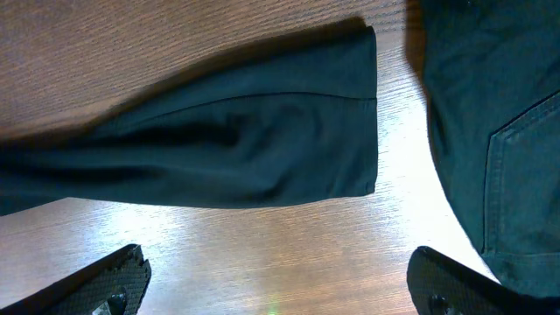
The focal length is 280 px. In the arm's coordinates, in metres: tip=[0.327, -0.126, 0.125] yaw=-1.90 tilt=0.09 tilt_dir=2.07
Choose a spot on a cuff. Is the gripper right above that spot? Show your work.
Cuff: pixel (289, 150)
Spot straight below the gripper: (289, 121)
Offset right in the picture ≈ 0.000 m
Offset up in the picture ≈ -0.023 m
Picture right, in the arm's axes = (cos(yaw), sin(yaw)) = (cos(-1.90), sin(-1.90)) = (-0.323, -0.946)
Picture up, in the arm's axes = (-sin(yaw), cos(yaw)) = (0.946, -0.323)
Move = offset right × picture right + offset up × picture up = 0.000 × (-0.323, -0.946) + (-0.023) × (0.946, -0.323) = (-0.022, 0.007) m
Target = tip + move = (0.327, -0.126) + (-0.022, 0.007) = (0.305, -0.119) m
Length of the move = √((-0.022)² + 0.007²) = 0.023 m
Lined up (within 0.02 m)? 0.023 ≥ 0.02, so no
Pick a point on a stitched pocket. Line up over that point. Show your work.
Stitched pocket: pixel (525, 192)
Spot straight below the gripper: (289, 121)
Offset right in the picture ≈ 0.178 m
Offset up in the picture ≈ -0.047 m
Picture right, in the arm's axes = (cos(yaw), sin(yaw)) = (cos(-1.90), sin(-1.90)) = (-0.323, -0.946)
Picture up, in the arm's axes = (-sin(yaw), cos(yaw)) = (0.946, -0.323)
Move = offset right × picture right + offset up × picture up = 0.178 × (-0.323, -0.946) + (-0.047) × (0.946, -0.323) = (-0.102, -0.153) m
Target = tip + move = (0.327, -0.126) + (-0.102, -0.153) = (0.225, -0.279) m
Length of the move = √((-0.102)² + (-0.153)²) = 0.184 m
Already lined up (within 0.02 m)? 0.184 ≥ 0.02, so no
